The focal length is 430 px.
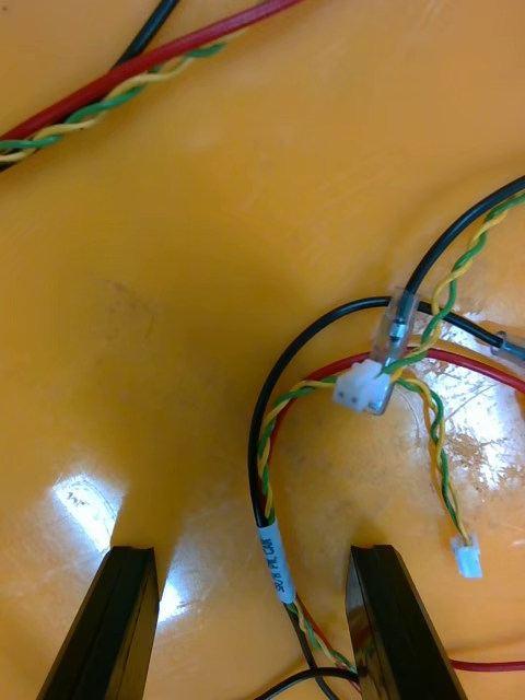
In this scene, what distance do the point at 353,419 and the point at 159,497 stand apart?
0.045m

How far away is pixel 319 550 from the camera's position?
3.92 inches

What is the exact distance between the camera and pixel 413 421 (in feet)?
0.287

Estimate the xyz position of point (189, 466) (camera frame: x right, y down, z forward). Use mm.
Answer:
(-13, 24, 90)

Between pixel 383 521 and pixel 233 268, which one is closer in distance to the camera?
pixel 233 268

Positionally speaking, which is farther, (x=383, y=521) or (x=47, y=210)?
(x=383, y=521)

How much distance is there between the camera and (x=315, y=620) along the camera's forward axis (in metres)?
0.108

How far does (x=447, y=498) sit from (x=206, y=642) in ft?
0.235

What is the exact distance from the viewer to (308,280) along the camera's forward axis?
0.076 m

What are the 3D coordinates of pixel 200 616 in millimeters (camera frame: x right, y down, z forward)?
(-13, 67, 107)

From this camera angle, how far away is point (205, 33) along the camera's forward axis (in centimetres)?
6.2

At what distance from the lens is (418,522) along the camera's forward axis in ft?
0.319

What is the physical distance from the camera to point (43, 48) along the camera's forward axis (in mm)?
63

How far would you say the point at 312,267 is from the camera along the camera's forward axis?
76mm

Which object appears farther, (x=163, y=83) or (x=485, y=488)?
(x=485, y=488)

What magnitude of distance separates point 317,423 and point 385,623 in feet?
0.125

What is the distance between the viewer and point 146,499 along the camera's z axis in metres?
0.093

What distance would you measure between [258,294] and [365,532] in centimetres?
6.1

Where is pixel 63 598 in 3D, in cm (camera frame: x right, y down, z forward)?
(-4.6, 6.0, 10.3)

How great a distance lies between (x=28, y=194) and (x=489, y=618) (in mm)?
141
